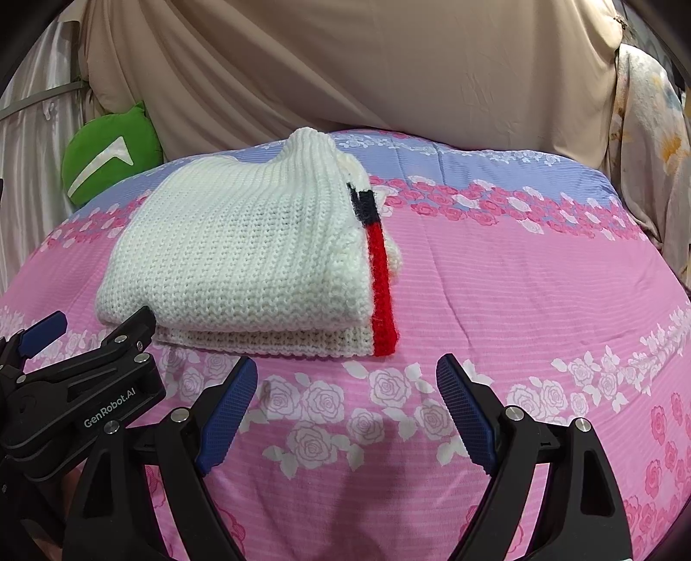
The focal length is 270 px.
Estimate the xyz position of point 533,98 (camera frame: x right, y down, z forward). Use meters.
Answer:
(0.421, -0.434, 0.373)

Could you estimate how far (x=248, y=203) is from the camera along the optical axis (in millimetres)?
156

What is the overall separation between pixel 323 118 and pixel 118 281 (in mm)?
563

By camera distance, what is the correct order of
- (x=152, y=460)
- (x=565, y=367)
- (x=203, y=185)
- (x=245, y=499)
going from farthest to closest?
(x=203, y=185)
(x=565, y=367)
(x=245, y=499)
(x=152, y=460)

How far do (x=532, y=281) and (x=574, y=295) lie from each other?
0.171 ft

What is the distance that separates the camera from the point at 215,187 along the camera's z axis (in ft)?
0.609

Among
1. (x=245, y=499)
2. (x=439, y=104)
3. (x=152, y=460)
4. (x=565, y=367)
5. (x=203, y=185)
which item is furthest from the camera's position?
(x=439, y=104)

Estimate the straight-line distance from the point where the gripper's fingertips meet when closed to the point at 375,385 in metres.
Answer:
0.026

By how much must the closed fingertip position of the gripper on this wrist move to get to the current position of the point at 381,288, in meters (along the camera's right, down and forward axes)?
(0.018, -0.038, 0.018)

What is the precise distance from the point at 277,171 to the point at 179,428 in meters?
0.200

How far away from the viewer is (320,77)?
16.35 inches

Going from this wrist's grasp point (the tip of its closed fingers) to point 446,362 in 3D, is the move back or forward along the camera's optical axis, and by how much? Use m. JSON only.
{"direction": "back", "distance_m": 0.024}

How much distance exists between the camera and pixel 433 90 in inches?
16.23

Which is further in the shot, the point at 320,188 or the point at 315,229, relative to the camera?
the point at 320,188

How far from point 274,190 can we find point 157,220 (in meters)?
0.091

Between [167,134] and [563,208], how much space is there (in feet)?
2.959

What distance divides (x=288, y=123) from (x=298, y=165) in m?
0.459

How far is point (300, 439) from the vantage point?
0.397ft

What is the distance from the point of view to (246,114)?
50.7cm

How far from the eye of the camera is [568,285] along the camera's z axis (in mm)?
195

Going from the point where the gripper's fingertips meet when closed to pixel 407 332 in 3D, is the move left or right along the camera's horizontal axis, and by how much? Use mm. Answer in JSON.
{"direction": "right", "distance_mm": 37}

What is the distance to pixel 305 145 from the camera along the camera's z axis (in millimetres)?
217

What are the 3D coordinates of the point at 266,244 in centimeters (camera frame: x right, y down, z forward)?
(-4.5, -2.5, 14.2)

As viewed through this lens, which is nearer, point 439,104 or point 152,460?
point 152,460

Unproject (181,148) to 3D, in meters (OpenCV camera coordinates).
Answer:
(-0.445, -0.382, 0.542)

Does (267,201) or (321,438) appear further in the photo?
(267,201)

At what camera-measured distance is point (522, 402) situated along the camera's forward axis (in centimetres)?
12.7
